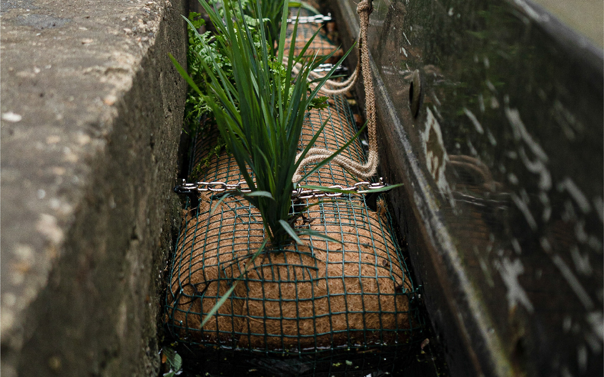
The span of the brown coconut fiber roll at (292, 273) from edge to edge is 30.3 cm.
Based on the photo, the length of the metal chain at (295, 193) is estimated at 31.8 cm.
